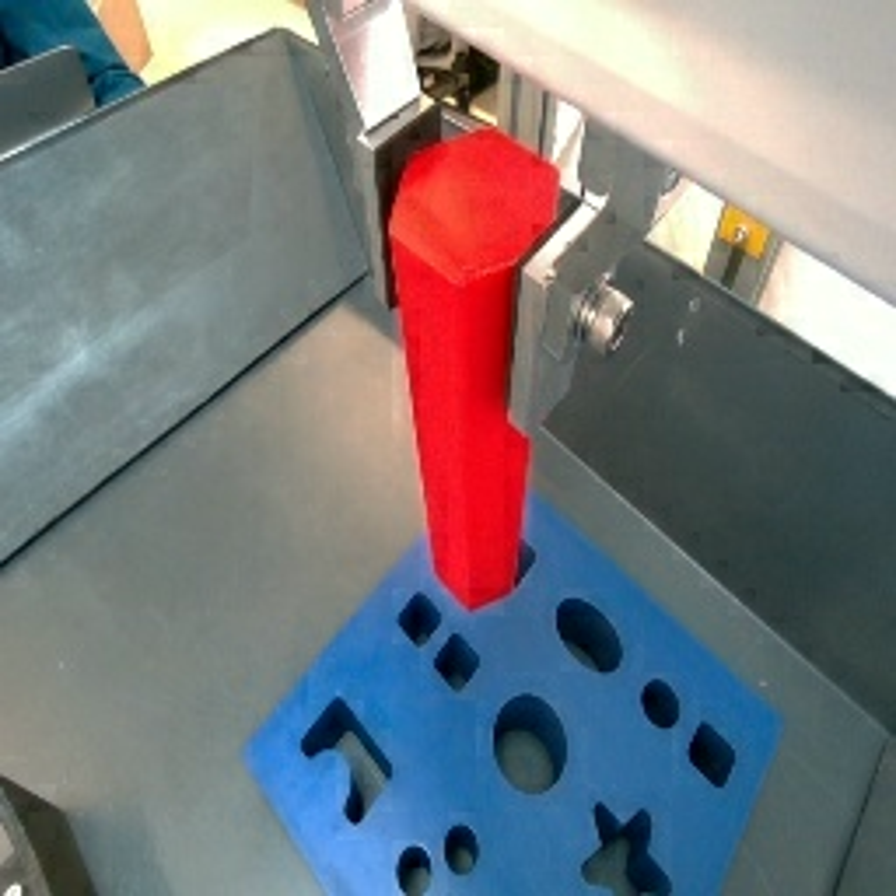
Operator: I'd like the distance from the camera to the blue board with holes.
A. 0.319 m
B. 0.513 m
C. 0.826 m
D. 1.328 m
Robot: A
